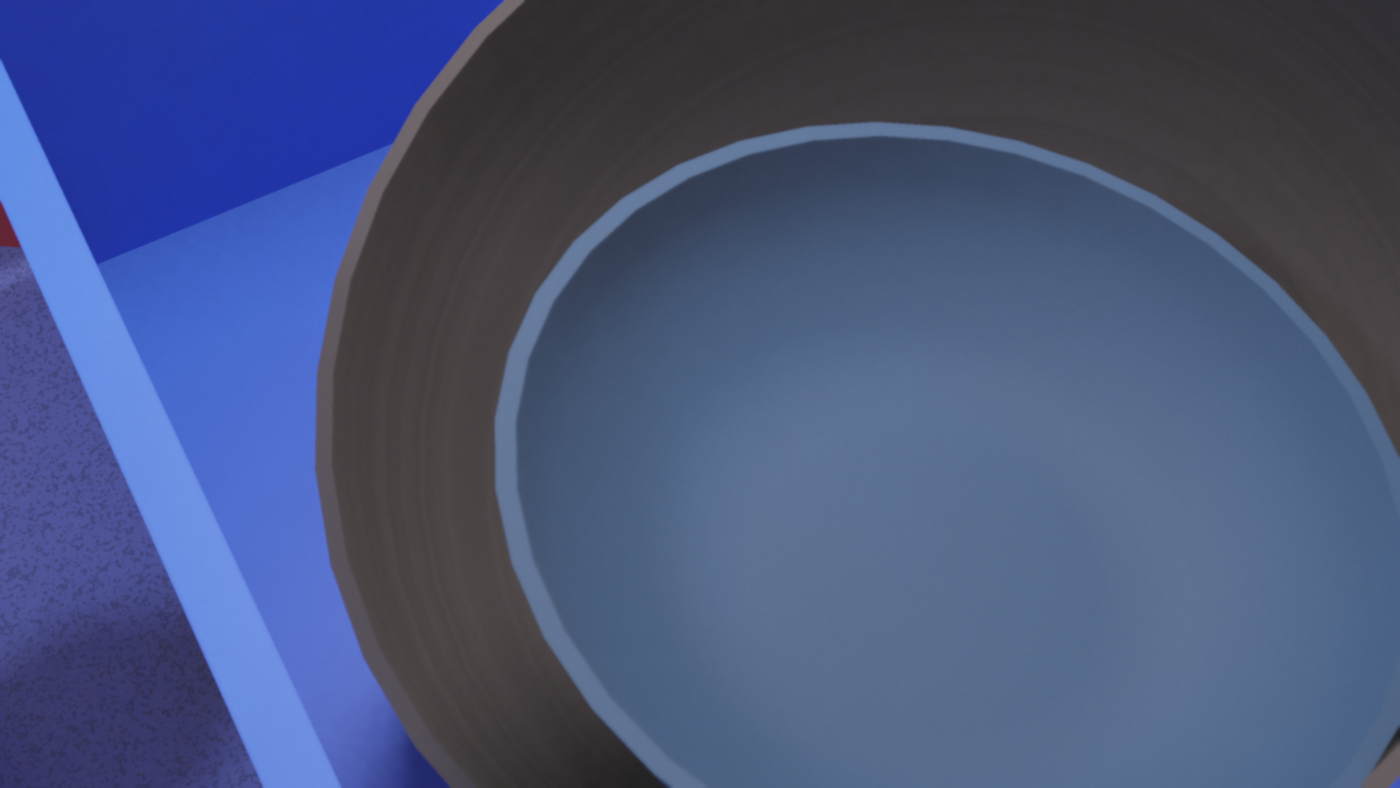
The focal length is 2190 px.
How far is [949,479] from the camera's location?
0.355m

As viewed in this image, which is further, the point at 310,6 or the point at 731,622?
the point at 310,6

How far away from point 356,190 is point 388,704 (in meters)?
0.151

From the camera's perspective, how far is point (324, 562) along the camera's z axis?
525 mm

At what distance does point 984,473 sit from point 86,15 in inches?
10.23

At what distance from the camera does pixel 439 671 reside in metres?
0.359

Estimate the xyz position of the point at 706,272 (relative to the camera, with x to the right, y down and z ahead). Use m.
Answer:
(0.001, -0.020, 0.356)

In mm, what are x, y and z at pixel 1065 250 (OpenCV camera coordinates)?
(61, -24, 368)

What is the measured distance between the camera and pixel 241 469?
1.768 feet

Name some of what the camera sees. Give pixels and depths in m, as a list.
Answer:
- bowl (947,481): 0.355 m

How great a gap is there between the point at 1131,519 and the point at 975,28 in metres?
0.103

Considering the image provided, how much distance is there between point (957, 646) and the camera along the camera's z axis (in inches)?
13.26

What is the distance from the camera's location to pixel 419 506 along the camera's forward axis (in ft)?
1.242

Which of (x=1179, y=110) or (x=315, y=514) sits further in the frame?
(x=315, y=514)

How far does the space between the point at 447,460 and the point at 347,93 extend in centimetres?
20.8

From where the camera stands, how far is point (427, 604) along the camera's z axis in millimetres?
368

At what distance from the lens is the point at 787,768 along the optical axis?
316 millimetres

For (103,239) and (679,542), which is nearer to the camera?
(679,542)
